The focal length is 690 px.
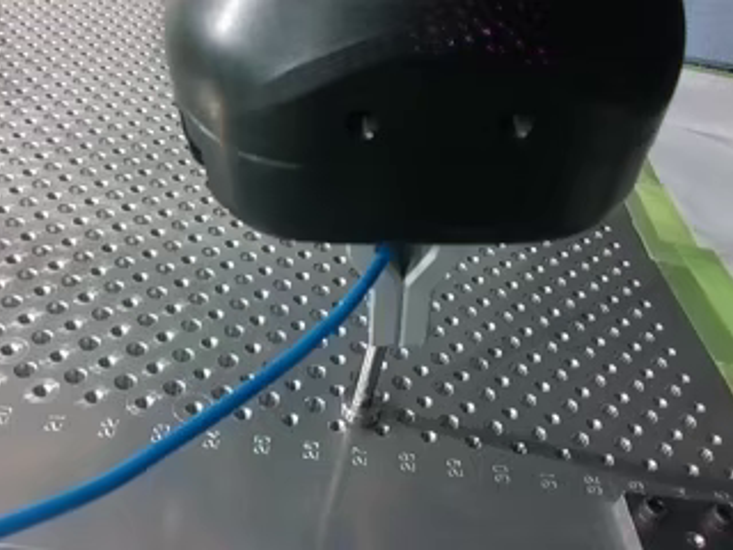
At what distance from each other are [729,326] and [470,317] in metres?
0.16

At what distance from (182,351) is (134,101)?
9.97 inches

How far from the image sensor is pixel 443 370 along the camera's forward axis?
333 mm

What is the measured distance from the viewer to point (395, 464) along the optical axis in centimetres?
28.2

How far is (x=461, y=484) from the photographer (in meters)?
0.28

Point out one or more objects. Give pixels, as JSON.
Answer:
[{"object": "cable", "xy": [198, 422]}]

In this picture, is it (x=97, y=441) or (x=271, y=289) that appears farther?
(x=271, y=289)

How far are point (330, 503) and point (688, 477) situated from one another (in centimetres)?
16.2

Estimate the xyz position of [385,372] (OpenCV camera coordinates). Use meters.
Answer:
(0.009, 0.045, 0.323)

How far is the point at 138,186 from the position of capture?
407 millimetres

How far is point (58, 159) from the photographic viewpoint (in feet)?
1.35

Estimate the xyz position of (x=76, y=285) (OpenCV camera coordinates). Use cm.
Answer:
(-13.8, 0.5, 32.9)

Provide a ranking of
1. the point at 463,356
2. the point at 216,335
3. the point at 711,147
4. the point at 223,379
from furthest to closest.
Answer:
the point at 711,147, the point at 463,356, the point at 216,335, the point at 223,379

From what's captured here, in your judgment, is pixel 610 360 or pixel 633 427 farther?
pixel 610 360

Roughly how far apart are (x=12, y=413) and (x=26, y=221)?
0.13m

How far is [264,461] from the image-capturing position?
0.27 m

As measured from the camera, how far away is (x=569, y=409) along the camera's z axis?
0.33m

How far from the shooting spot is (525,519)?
0.897 ft
